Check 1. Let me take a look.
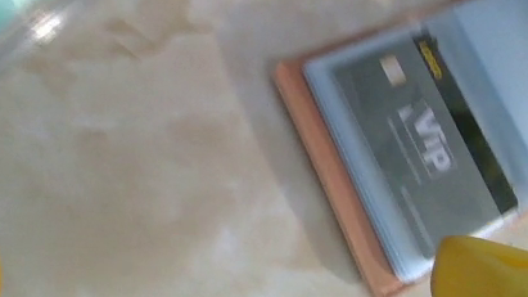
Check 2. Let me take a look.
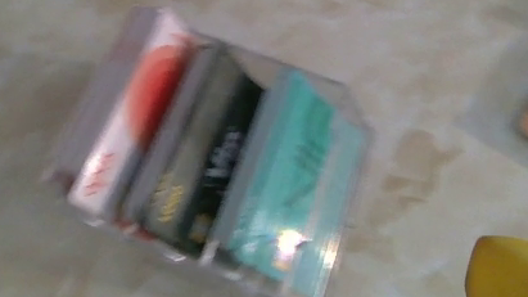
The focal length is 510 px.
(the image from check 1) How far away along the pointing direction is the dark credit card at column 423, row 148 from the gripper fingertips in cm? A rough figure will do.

11 centimeters

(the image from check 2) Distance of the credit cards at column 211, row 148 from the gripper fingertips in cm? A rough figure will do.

13 centimeters

